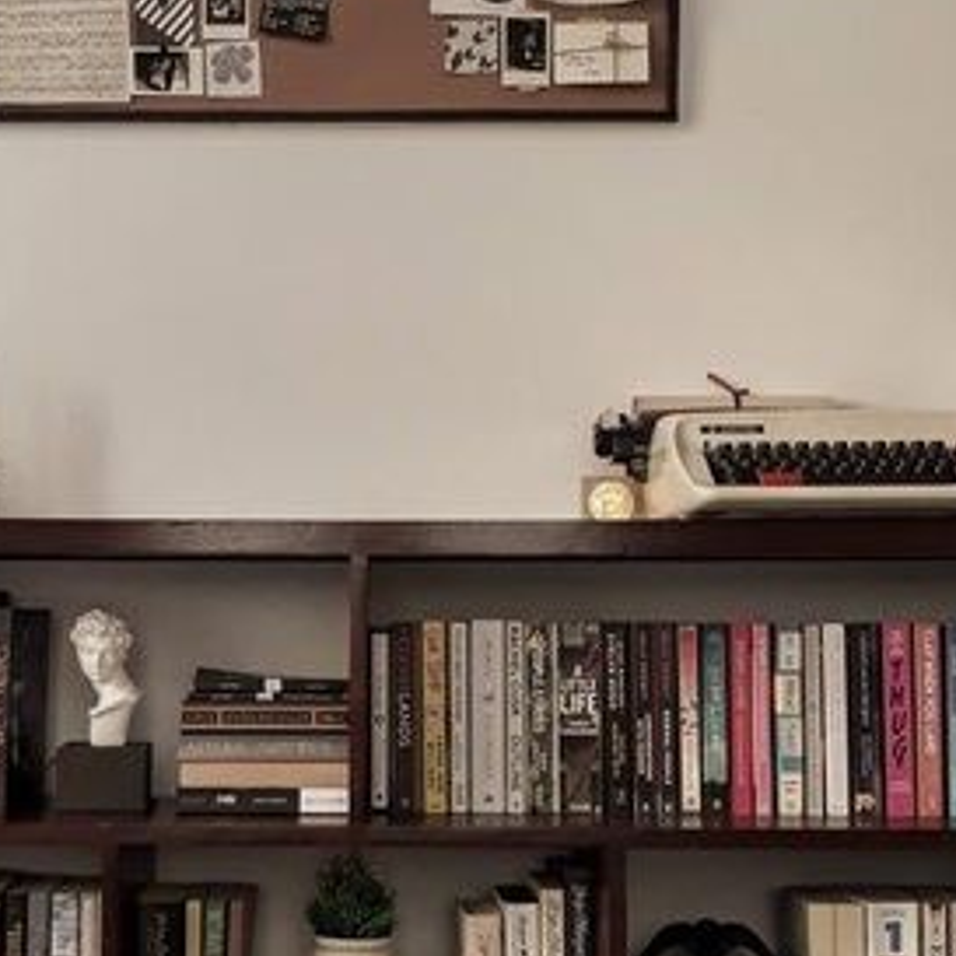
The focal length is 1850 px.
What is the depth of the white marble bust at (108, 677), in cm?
222.7
